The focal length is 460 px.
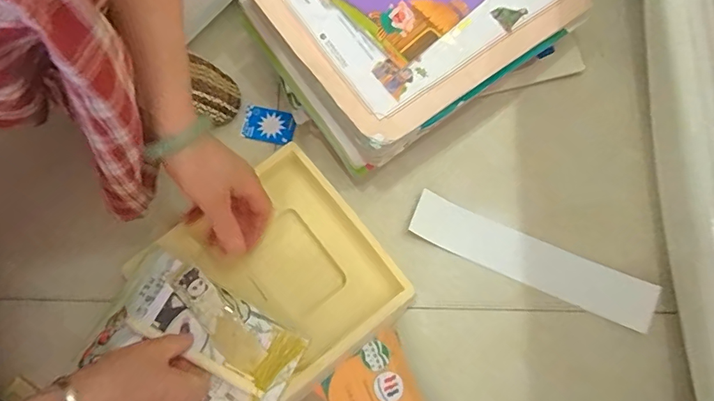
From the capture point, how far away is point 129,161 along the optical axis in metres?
0.30

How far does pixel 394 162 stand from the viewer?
1.662 feet

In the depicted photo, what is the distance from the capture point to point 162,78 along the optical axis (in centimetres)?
34.3

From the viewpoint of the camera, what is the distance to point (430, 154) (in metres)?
0.51

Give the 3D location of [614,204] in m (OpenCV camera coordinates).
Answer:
(0.276, 0.004, 0.494)

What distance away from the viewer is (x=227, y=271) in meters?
0.46

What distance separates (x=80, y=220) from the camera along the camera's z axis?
1.662 feet

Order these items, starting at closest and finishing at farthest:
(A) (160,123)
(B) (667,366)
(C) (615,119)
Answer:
(A) (160,123), (B) (667,366), (C) (615,119)

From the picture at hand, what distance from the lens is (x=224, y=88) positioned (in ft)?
1.65

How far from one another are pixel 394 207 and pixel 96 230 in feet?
1.08

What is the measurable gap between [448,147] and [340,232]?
153 mm

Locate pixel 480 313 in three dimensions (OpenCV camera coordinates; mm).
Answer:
(126, 116, 471)

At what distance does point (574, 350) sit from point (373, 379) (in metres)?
0.20

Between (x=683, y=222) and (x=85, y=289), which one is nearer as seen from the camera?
(x=683, y=222)

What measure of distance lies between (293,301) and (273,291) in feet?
0.07

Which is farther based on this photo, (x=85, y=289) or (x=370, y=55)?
(x=85, y=289)

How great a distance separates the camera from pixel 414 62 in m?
0.43

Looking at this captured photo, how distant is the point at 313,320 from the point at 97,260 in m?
0.25

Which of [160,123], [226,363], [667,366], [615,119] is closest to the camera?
[160,123]

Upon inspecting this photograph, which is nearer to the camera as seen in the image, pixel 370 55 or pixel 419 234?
pixel 370 55

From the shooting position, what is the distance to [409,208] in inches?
19.15

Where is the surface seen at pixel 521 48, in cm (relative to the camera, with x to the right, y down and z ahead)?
(15.8, -14.5, 44.1)

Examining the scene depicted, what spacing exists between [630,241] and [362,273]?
28.5cm
